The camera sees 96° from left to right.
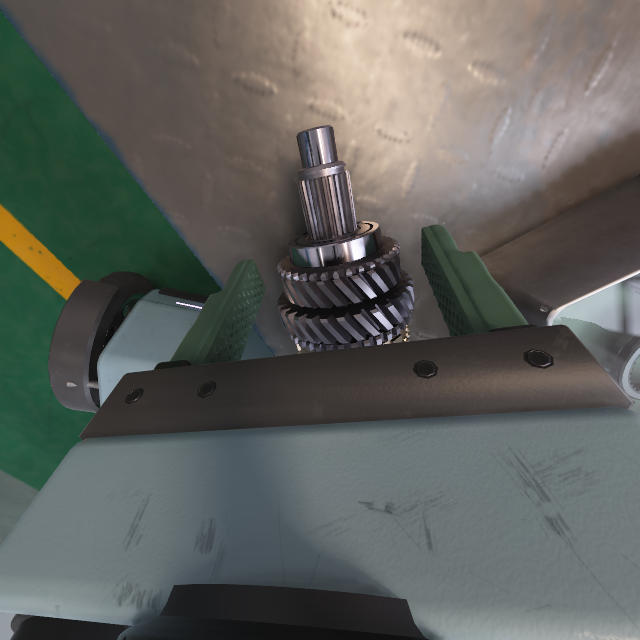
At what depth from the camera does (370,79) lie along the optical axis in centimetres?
15.4

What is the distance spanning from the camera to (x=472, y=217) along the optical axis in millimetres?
191

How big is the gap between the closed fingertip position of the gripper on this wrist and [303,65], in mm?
105

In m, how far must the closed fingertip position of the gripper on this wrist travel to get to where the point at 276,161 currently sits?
0.075

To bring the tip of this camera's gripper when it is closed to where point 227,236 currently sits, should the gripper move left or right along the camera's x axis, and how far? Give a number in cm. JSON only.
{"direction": "left", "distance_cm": 7.0}

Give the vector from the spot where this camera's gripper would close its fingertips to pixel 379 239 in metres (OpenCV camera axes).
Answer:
(0.020, -0.008, -0.011)

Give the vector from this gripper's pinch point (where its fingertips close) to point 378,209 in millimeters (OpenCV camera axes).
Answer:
(30, -41, 36)

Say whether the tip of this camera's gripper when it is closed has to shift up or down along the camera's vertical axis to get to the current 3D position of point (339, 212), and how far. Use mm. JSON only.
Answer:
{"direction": "up", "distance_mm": 19}

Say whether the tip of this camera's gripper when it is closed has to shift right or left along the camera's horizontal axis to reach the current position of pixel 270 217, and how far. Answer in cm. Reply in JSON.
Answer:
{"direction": "left", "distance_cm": 4.1}

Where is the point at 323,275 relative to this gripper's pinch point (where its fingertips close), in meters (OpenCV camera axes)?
(-0.007, 0.011, -0.024)

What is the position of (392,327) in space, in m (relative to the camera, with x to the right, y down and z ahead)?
(0.035, 0.004, 0.137)

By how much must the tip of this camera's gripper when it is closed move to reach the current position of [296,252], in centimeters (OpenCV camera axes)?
(-2.0, -0.2, -1.2)

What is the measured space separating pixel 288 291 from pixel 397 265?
0.056 m

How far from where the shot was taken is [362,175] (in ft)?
0.576

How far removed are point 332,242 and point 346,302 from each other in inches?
1.12

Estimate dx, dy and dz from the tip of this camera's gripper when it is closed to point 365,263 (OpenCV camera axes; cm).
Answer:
(1.2, 0.6, -2.3)

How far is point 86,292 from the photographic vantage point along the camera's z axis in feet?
1.908

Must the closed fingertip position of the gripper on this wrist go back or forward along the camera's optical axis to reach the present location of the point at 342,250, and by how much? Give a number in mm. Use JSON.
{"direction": "back", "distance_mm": 21}

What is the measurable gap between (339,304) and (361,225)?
0.160 feet

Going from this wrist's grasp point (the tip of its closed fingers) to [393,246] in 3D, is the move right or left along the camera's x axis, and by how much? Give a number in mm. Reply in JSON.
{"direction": "right", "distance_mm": 28}
